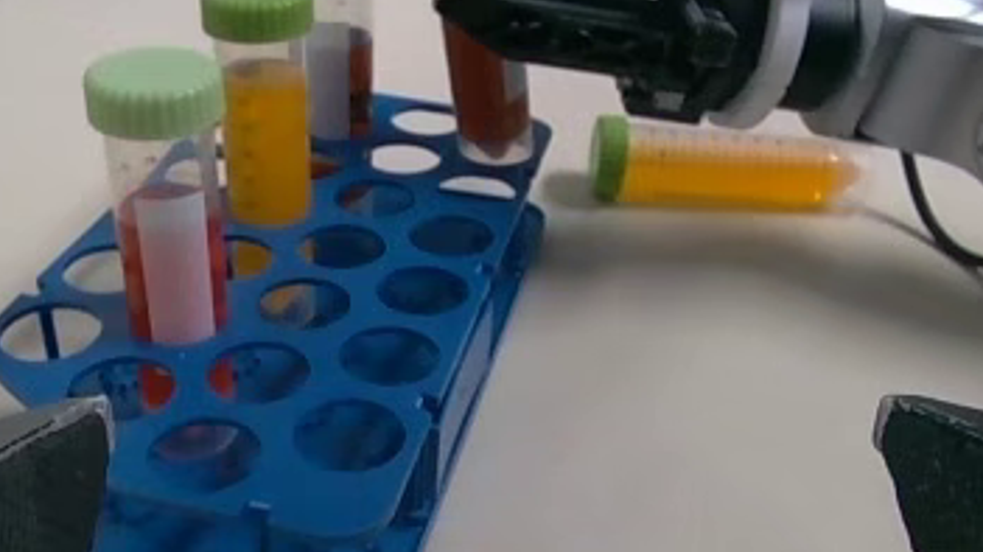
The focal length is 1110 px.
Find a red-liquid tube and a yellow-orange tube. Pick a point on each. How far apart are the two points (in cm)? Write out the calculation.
Red-liquid tube: pixel (166, 211), depth: about 28.2 cm
Yellow-orange tube: pixel (721, 163), depth: about 46.3 cm
Gap across the image: about 19.9 cm
Depth gap = 46.3 - 28.2 = 18.1 cm
Straight-line distance = sqrt(gap across the image^2 + depth gap^2) = sqrt(19.9^2 + 18.1^2) = 26.9 cm
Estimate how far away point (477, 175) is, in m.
0.40
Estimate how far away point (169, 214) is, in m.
0.28
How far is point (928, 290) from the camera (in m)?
0.42
